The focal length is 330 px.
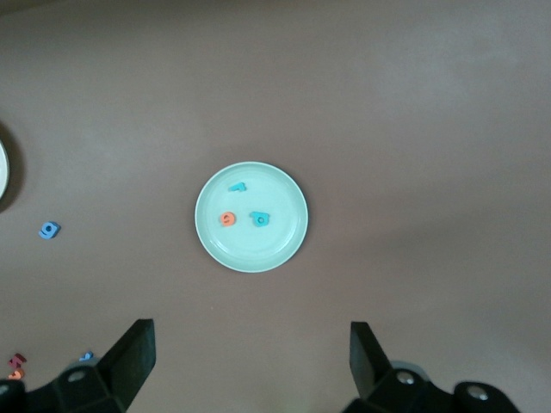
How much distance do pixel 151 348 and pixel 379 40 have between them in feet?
1.974

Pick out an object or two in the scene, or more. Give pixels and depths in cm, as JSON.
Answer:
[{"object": "green plate", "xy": [288, 228], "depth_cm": 61.3}]

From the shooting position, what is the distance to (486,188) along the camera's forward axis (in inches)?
24.33

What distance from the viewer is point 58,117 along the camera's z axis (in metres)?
0.580

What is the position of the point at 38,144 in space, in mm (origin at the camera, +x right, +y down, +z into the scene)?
(-425, -112, 586)

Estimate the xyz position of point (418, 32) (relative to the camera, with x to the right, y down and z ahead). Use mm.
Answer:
(245, -306, 574)

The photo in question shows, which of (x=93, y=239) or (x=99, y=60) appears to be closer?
(x=99, y=60)

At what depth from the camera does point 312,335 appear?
0.653 m

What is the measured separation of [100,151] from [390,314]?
62.3 cm

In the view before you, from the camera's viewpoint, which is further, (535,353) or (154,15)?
(535,353)

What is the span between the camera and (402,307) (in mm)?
649

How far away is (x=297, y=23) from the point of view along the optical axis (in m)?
0.567

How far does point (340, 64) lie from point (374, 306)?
0.456 m

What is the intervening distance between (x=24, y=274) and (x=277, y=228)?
1.589ft

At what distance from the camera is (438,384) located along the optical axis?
67.6 cm

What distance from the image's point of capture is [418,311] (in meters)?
0.651

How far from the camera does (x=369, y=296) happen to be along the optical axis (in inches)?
25.34

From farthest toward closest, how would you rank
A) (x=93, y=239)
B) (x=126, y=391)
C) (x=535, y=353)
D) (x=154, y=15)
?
(x=535, y=353) > (x=93, y=239) > (x=154, y=15) > (x=126, y=391)
